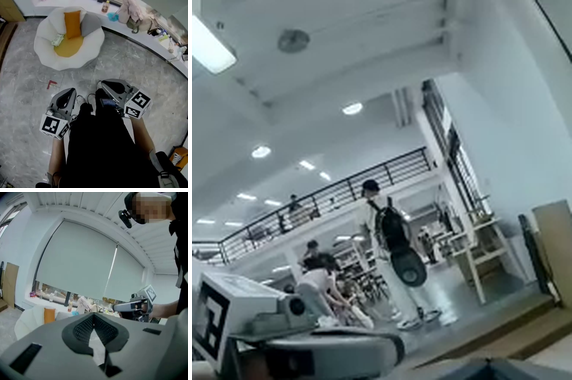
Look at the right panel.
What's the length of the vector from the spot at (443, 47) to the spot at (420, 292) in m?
2.69
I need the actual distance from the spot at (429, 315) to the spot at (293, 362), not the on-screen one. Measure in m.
2.86
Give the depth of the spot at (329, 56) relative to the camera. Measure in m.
2.47
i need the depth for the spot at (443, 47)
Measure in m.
2.64
